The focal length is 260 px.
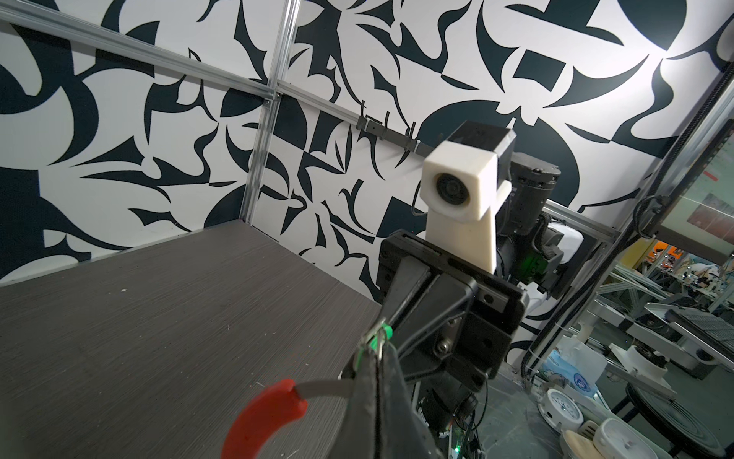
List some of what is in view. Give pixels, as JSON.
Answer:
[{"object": "red curved segment", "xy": [262, 417]}]

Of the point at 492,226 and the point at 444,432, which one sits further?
the point at 444,432

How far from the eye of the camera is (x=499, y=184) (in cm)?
14.0

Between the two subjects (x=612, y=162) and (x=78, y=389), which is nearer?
(x=78, y=389)

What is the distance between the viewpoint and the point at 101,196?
53.8 centimetres

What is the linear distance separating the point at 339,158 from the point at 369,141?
0.111 m

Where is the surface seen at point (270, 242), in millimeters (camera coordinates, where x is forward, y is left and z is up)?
(852, 354, -71)

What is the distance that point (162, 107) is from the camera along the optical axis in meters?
0.571

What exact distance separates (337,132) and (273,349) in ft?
1.886

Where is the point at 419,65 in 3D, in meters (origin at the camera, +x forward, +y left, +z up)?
(0.689, -0.114, 0.385)

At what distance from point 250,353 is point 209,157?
0.525 m

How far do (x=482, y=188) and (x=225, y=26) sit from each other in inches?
30.36

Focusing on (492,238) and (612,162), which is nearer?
(492,238)

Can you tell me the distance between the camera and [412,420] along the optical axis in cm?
6.2

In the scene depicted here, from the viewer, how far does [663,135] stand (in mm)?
567

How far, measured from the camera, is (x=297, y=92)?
31.09 inches

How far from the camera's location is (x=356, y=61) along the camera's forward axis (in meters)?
0.736

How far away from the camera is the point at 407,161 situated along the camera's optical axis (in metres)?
0.744
